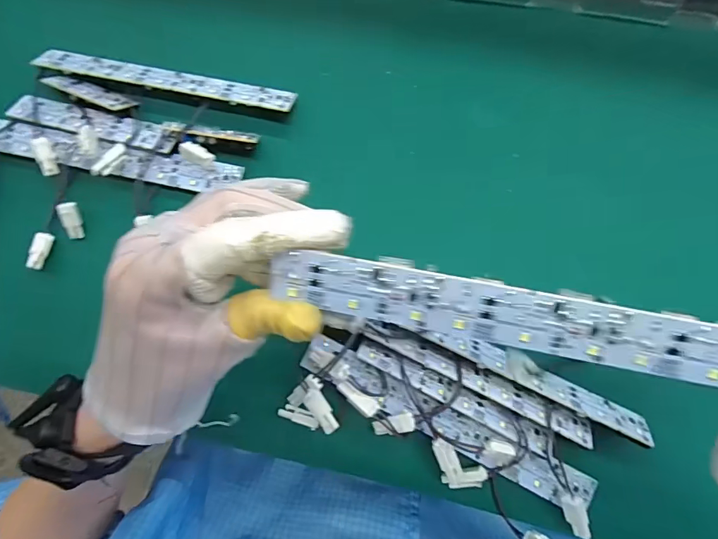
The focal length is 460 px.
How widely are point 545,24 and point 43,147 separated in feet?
1.217

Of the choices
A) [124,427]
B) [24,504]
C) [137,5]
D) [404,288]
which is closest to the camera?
[404,288]

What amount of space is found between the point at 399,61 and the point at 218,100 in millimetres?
144

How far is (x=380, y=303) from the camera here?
0.174 metres

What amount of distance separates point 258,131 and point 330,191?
71 mm

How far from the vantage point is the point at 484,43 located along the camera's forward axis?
1.156 feet

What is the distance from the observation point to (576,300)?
16.6 cm

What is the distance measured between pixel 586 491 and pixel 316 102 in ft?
1.048

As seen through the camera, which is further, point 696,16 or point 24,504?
point 696,16

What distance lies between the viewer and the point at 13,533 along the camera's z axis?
0.260 meters

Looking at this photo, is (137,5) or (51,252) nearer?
(51,252)

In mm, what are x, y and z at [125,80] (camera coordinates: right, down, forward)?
(-169, -137, 317)

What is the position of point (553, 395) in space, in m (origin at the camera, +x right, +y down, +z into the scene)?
(0.117, 0.076, 0.286)

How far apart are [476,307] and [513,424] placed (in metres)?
0.147

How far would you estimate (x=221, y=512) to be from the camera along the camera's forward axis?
12.68 inches

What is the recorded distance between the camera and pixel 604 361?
17.3 cm

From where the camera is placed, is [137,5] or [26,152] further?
[137,5]

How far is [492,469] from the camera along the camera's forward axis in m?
0.289

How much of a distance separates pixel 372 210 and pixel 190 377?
22.1 centimetres

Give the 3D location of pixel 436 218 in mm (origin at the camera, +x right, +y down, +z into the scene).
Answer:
(62, -41, 375)

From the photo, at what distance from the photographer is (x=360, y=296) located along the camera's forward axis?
17.3 cm

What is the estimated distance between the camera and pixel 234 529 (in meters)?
0.316

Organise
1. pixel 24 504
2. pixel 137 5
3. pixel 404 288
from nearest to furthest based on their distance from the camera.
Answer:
pixel 404 288 < pixel 24 504 < pixel 137 5
